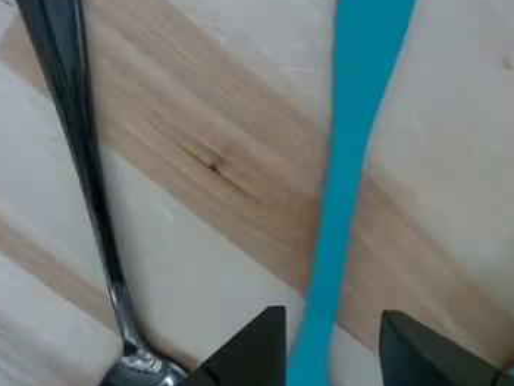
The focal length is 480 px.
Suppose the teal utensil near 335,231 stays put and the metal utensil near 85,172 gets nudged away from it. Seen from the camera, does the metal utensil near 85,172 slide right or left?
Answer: Left.
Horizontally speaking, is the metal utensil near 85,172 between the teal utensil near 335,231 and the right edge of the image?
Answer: No.
